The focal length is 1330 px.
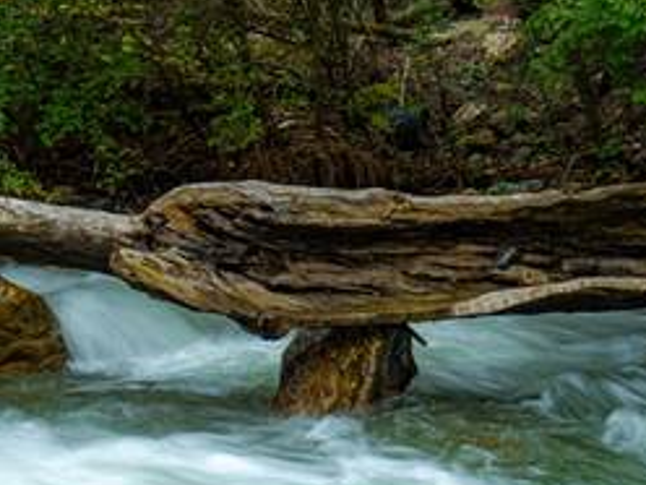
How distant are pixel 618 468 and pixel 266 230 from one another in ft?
7.43

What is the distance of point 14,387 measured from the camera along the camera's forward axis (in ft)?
27.1

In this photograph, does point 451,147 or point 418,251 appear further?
point 451,147

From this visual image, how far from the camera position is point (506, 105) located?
11.5 meters

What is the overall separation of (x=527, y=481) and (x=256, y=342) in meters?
3.49

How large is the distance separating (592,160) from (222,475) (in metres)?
4.95

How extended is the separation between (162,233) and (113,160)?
15.1 ft

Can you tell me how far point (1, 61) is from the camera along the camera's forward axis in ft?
38.4

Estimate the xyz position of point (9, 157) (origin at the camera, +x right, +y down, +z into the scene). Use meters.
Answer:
(-2.86, -0.77, 11.93)

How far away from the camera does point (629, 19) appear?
854 cm

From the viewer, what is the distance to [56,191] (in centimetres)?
1141

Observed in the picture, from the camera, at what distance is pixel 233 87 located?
11.5 m

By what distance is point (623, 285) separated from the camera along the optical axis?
716cm

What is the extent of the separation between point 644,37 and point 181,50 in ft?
13.8

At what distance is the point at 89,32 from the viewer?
11682mm

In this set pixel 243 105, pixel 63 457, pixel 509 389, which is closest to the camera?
pixel 63 457

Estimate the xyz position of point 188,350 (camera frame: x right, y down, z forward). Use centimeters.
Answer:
(-98, 79, 964)

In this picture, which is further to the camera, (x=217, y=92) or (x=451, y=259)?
(x=217, y=92)

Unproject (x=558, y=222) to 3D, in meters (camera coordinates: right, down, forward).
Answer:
(1.31, -0.11, 7.51)

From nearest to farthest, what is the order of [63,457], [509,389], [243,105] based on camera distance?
[63,457] < [509,389] < [243,105]

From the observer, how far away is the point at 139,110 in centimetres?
1197

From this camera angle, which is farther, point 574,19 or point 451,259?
point 574,19

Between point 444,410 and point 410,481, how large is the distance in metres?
1.11
